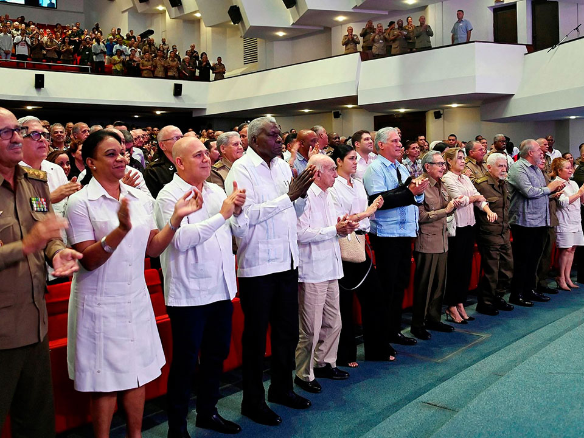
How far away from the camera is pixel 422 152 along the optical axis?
9.78 metres

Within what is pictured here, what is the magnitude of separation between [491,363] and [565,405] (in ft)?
3.37

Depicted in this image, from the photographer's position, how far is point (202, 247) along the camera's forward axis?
2.80 meters

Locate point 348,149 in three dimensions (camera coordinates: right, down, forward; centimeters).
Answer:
(39, -48, 404)

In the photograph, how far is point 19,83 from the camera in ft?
45.2

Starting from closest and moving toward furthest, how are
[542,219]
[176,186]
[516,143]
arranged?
[176,186], [542,219], [516,143]

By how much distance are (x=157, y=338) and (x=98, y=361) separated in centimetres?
29

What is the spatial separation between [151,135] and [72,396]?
32.5 ft

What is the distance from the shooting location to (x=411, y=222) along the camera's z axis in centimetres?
427

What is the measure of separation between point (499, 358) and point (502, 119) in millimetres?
10846

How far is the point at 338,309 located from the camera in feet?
12.3

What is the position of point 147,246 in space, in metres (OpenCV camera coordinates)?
(-0.67, 0.13, 2.69)

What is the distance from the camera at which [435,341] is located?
465cm

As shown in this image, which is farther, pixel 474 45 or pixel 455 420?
pixel 474 45

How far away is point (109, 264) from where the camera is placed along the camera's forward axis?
2.43m

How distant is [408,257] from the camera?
437cm

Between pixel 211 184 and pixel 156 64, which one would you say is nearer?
pixel 211 184

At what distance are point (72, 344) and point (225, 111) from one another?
14564 mm

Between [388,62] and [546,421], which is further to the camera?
[388,62]

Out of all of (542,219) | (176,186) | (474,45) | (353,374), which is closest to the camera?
(176,186)

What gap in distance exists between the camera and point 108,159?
2.50 meters

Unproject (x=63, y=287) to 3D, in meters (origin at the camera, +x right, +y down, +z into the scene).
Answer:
(-1.21, 0.36, 3.07)

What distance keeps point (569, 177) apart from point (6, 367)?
6110 mm
